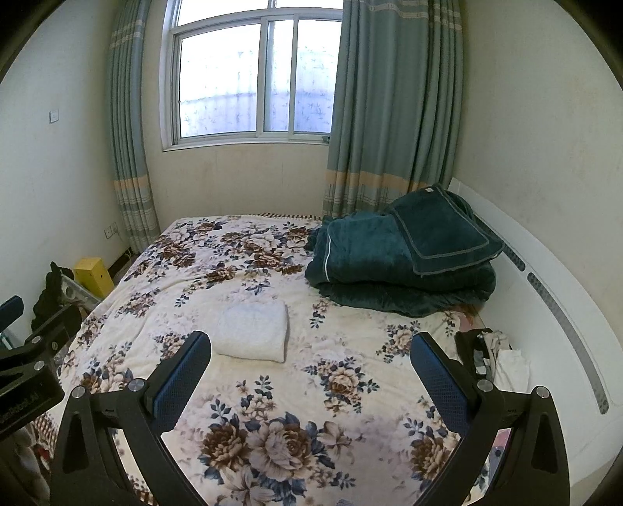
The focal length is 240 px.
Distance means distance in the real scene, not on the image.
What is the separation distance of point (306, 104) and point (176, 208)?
4.359ft

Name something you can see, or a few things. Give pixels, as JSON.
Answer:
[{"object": "white headboard", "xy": [553, 311]}]

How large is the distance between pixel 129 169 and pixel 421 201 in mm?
2122

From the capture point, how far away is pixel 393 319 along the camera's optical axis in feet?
3.01

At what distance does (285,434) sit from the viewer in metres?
0.54

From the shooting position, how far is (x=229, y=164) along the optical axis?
1.58 metres

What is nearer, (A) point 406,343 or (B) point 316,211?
(A) point 406,343

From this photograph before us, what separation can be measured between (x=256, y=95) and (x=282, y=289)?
146.5cm

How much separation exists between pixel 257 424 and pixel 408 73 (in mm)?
1944

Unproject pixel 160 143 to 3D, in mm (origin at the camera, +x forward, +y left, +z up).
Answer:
(1464, 1183, 941)

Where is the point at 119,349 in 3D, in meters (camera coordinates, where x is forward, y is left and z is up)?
(0.657, 0.732, -0.341)

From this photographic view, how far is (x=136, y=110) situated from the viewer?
121.1 centimetres

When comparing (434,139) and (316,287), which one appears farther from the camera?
(434,139)

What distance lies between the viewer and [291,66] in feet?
4.15

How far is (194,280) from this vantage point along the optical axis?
1033 millimetres

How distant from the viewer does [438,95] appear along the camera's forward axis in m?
1.12

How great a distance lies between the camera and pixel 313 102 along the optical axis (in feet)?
4.73
